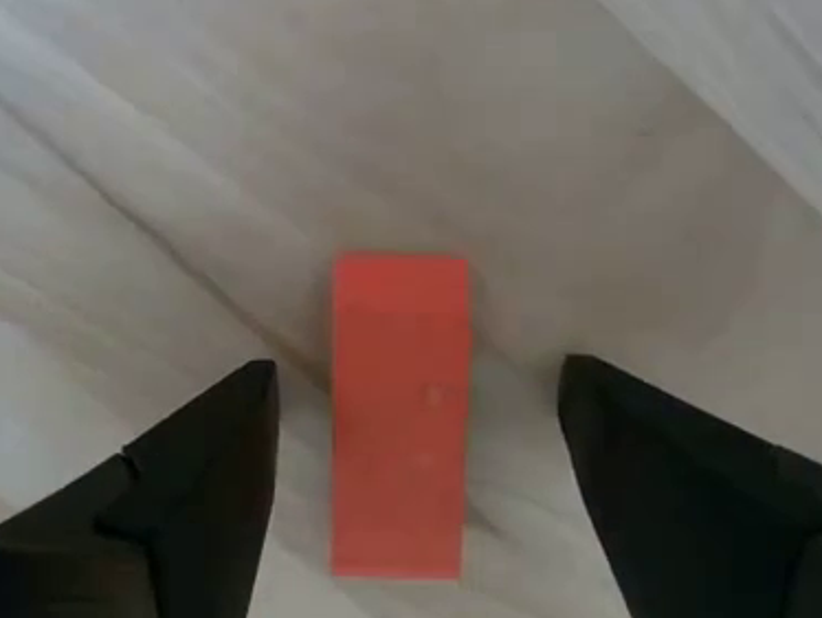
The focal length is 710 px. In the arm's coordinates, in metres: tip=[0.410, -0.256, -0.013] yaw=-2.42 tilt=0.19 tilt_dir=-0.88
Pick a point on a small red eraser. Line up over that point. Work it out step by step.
Small red eraser: pixel (398, 414)
Going straight down, the gripper lands at: (416, 382)
Error right in the image ≈ -0.004 m
Error up in the image ≈ 0.002 m
Image right, in the arm's axes = (cos(yaw), sin(yaw)) = (cos(-2.42), sin(-2.42)) = (-0.751, -0.661)
Image up, in the arm's axes = (-sin(yaw), cos(yaw)) = (0.661, -0.751)
Move = error right * image right + error up * image up = -0.004 * (-0.751, -0.661) + 0.002 * (0.661, -0.751) = (0.004, 0.001) m
New position = tip + move = (0.410, -0.256) + (0.004, 0.001) = (0.414, -0.255) m
Distance to move = sqrt(0.004^2 + 0.001^2) = 0.004 m
Already lined up (within 0.02 m)? 0.004 < 0.02, so yes
